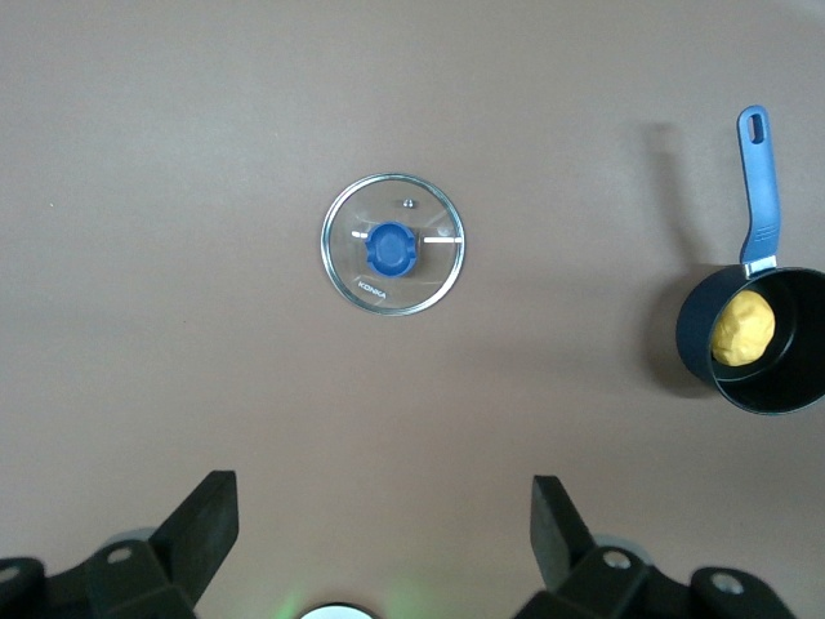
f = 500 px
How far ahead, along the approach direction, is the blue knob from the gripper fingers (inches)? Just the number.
16
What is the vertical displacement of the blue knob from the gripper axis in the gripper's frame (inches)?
4 up
